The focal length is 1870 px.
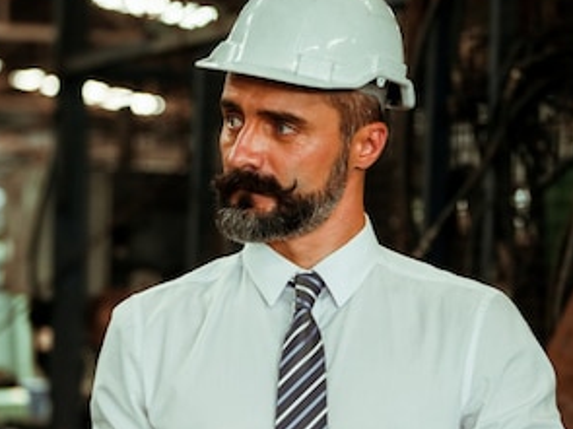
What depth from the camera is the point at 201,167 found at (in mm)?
7867

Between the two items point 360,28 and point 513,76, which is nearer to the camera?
point 360,28

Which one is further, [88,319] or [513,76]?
[88,319]

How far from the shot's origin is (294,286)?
8.83ft

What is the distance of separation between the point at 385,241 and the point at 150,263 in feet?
18.6

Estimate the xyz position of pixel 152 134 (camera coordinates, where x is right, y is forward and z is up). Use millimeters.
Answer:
(-1182, 16532, 701)

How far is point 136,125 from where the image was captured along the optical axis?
1613 cm

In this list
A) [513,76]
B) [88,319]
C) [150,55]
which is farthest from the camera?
[88,319]

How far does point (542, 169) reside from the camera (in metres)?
5.48

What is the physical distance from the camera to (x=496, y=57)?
5.57m

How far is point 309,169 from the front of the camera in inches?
102

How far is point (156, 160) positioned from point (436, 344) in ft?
64.9

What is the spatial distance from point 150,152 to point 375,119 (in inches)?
786

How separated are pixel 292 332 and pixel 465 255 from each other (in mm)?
3279

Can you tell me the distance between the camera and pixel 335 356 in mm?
2638

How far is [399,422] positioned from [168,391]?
34 cm

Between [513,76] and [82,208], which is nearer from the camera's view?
[513,76]

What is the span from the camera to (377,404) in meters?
2.59

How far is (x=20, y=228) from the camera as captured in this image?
1253 cm

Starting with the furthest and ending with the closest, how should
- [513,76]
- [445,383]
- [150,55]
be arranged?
[150,55] → [513,76] → [445,383]

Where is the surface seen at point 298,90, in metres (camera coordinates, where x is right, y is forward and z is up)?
(0.02, 2.60, 0.17)

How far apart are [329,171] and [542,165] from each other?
9.68 ft

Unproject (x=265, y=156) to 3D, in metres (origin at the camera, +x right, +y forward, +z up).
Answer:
(-0.03, 2.59, 0.08)
